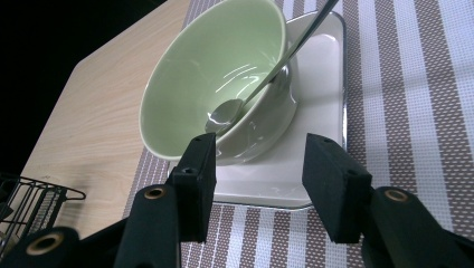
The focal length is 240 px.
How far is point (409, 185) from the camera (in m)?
0.125
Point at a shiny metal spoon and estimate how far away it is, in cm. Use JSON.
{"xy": [224, 115], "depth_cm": 20.5}
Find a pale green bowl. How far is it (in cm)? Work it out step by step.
Position in the image: (227, 48)
Opposite edges: (175, 40), (233, 98)
Apparent size = sqrt((233 - 175)**2 + (98 - 40)**2) = 82 px
Physical size ~ 6.6 cm
Distance = focal length * physical size / apparent size = 240 * 6.6 / 82 = 19.3 cm
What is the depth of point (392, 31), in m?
0.165
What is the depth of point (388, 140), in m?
0.140
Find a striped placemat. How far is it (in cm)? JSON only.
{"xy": [410, 36], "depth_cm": 15.6}
